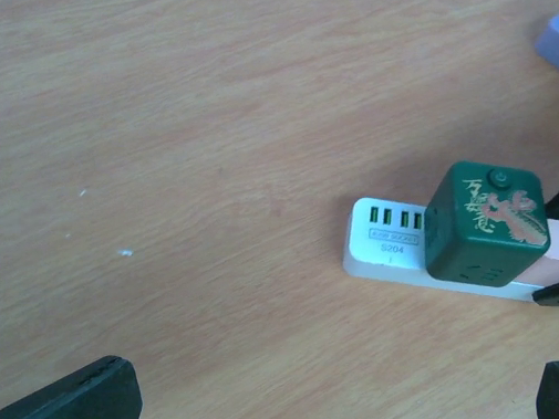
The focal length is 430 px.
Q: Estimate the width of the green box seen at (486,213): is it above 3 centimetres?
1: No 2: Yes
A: 2
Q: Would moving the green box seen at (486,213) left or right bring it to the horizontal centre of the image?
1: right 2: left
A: 2
